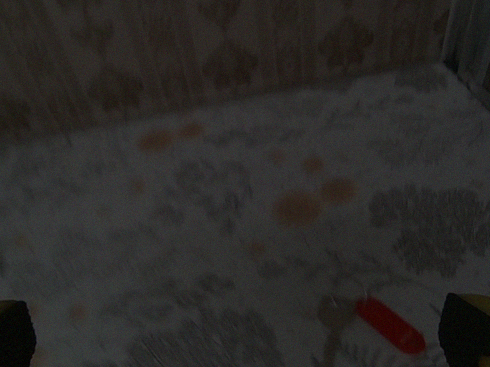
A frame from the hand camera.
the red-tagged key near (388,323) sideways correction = right 0.10 m
